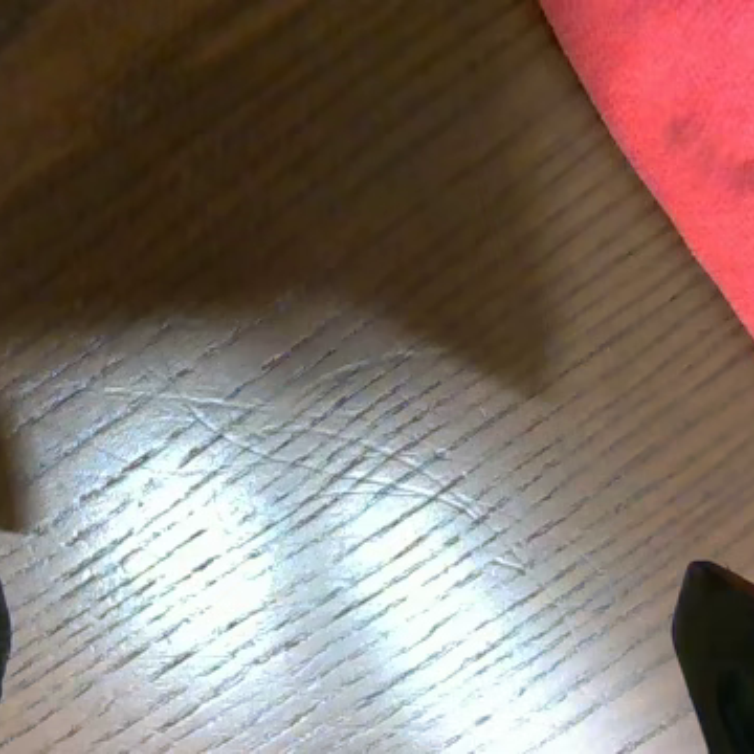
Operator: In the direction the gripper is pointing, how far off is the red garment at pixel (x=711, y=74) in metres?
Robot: 0.035
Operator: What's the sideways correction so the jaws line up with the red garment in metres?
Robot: 0.054 to the right
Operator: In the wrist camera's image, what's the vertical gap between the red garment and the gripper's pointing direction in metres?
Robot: 0.070 up
